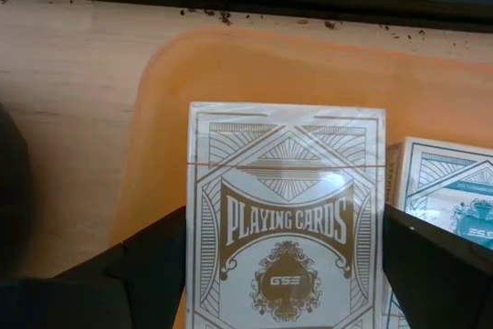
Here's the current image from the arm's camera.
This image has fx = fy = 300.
Could you estimate how far the orange tray at pixel <171, 100> is from the fingertips of the gripper? (in inches) Return JSON. Answer: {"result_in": 3.1}
